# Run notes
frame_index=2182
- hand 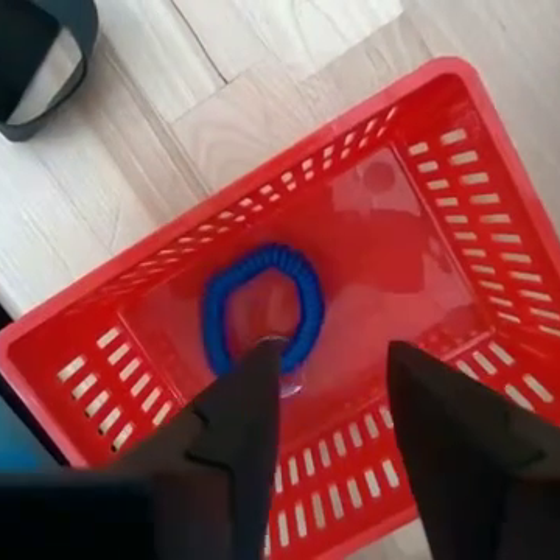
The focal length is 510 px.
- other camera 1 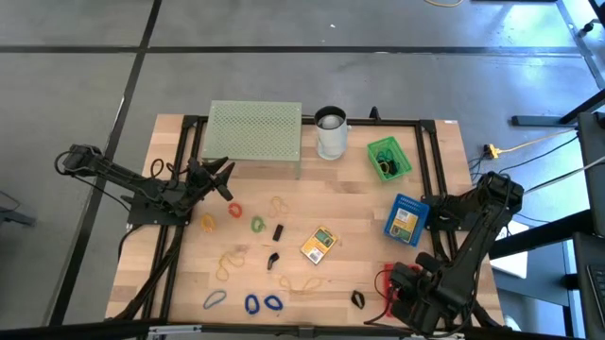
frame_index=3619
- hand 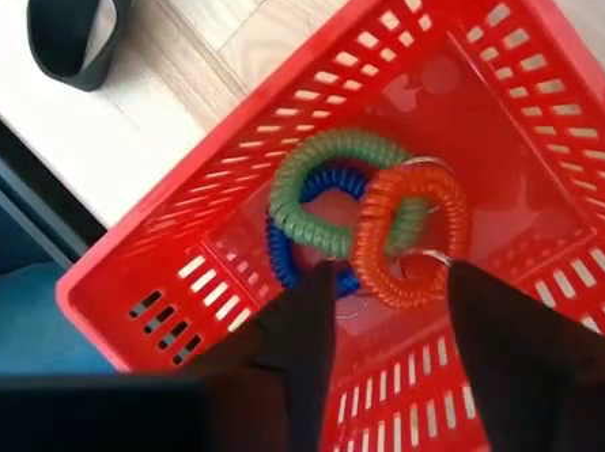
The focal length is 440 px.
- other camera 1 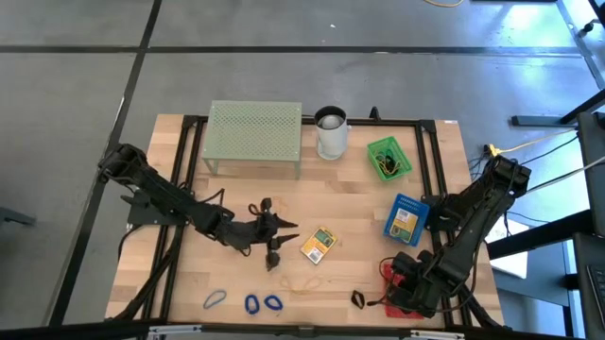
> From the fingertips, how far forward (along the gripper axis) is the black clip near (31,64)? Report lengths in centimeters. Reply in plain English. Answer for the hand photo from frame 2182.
Around 9.7 cm forward.
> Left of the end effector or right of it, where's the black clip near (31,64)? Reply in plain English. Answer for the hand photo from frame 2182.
My answer: left.
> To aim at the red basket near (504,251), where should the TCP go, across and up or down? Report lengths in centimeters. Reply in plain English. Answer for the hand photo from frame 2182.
Move the gripper 5.7 cm right and 0.7 cm up.
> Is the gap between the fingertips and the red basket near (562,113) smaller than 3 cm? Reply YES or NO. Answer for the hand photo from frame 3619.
NO.
